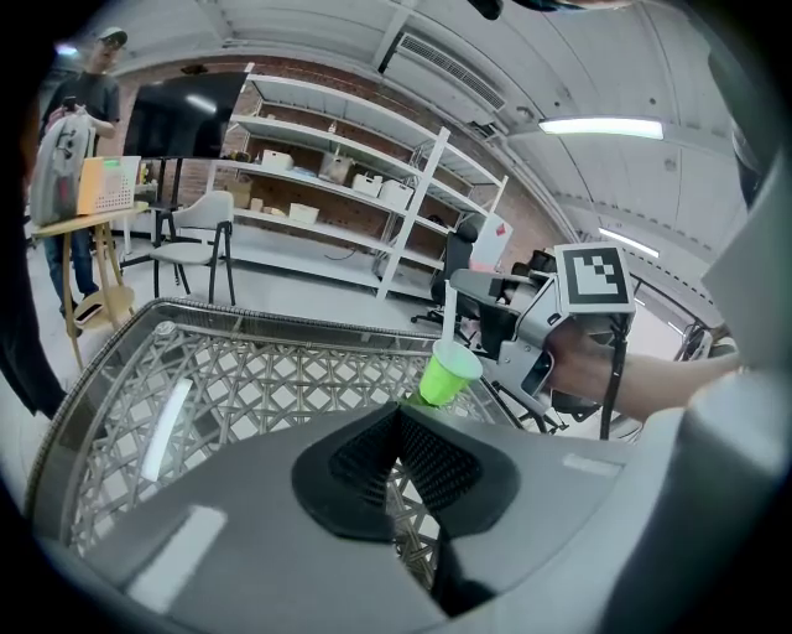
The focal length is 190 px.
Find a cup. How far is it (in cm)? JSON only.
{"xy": [454, 367], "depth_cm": 22.5}
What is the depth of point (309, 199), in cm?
193.3
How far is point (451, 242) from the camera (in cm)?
168.8
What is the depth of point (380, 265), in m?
2.543
